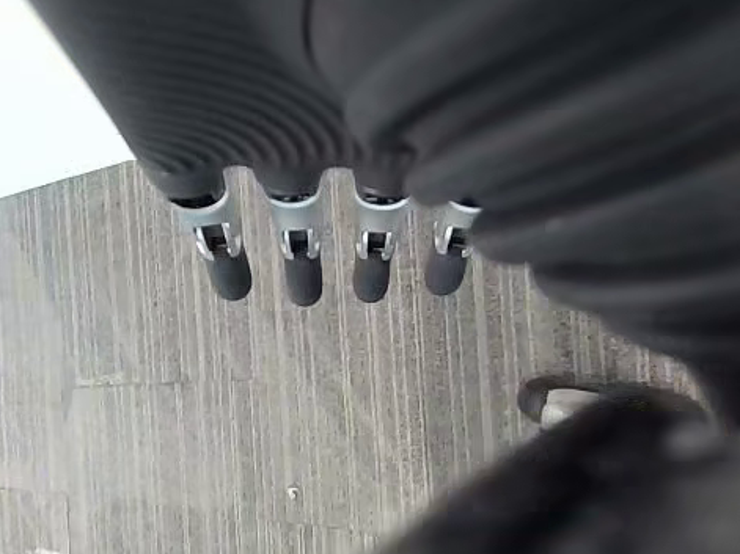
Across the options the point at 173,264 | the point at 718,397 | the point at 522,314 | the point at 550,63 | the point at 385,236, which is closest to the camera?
the point at 550,63

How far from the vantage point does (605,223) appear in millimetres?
66

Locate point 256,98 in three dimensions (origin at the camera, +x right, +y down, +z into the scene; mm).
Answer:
(-19, -30, 81)

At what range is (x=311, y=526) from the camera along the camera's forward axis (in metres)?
0.638

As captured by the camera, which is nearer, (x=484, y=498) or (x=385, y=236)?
(x=484, y=498)

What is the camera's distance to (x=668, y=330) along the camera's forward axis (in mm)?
74

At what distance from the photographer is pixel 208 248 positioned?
0.160 metres

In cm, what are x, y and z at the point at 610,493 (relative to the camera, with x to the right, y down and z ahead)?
(3.5, 3.1, 6.8)

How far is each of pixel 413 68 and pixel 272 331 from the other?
625mm

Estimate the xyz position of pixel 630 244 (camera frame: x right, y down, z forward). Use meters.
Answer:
(0.036, -0.004, 0.066)

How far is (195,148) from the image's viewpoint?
0.096 meters

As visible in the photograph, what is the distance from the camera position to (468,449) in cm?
56.7

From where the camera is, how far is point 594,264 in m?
0.075

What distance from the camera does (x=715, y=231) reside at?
5.5cm

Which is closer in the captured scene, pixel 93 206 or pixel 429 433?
pixel 429 433

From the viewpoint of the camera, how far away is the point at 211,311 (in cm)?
70.2

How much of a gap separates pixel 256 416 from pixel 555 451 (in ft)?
2.101

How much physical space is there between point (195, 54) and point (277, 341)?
614 millimetres

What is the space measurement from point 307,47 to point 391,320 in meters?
0.546

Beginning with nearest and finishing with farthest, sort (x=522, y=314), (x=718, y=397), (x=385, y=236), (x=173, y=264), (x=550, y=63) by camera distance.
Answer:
(x=550, y=63) → (x=718, y=397) → (x=385, y=236) → (x=522, y=314) → (x=173, y=264)

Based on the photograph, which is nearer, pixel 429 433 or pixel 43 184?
pixel 429 433

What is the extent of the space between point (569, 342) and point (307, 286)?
0.431 meters

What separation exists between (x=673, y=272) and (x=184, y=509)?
2.694ft
